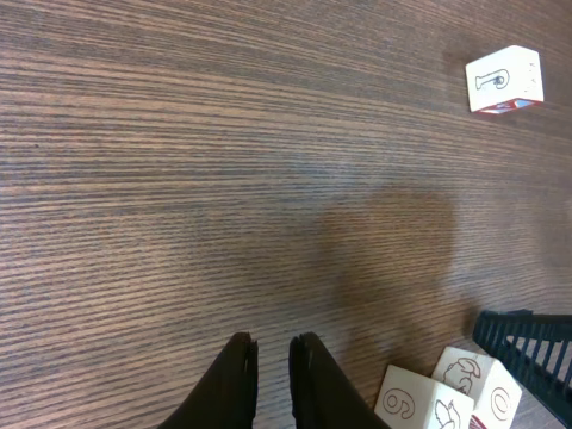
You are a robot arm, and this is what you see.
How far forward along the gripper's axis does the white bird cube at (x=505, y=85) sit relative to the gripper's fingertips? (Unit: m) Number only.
0.159
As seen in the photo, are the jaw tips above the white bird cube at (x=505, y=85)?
Nope
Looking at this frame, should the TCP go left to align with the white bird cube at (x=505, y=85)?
Nope
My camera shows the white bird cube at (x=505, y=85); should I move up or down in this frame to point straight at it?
up
